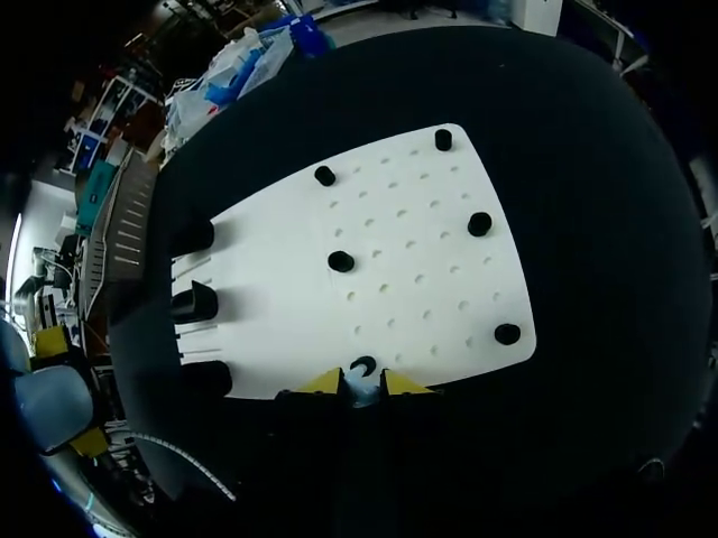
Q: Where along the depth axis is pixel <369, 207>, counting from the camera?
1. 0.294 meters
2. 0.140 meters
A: 2.
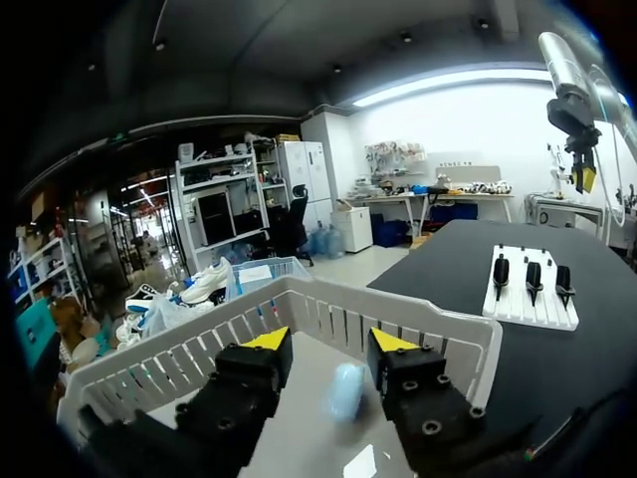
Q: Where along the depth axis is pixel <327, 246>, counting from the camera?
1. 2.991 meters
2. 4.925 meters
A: 1.
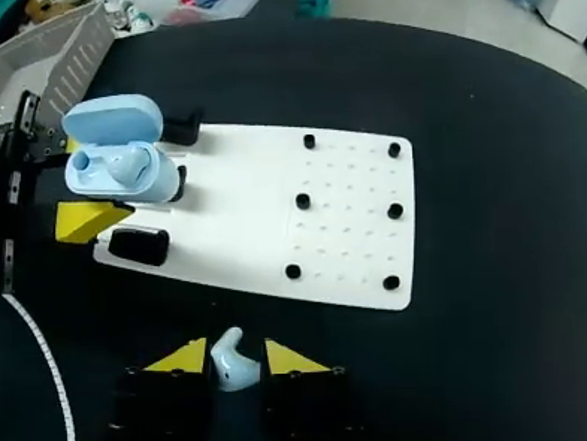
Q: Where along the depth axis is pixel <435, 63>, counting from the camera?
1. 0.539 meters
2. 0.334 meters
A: 2.
